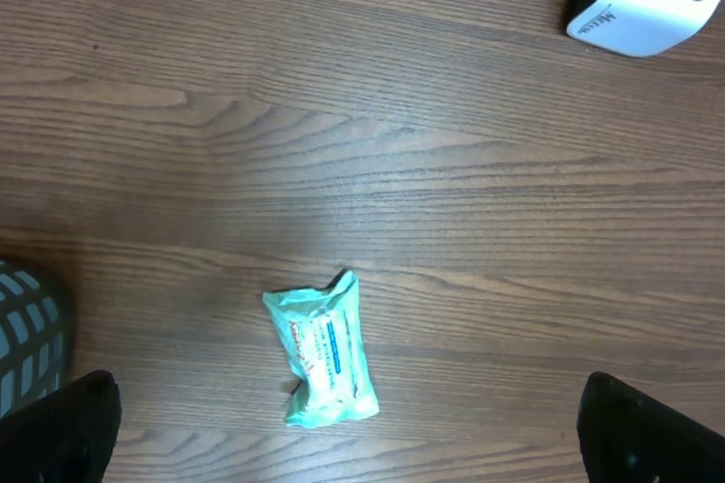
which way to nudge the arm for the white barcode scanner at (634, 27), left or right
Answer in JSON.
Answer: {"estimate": "right"}
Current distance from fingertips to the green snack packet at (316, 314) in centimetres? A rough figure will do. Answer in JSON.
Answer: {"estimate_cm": 26}
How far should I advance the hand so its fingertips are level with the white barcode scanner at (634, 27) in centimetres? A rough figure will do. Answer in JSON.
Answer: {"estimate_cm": 31}
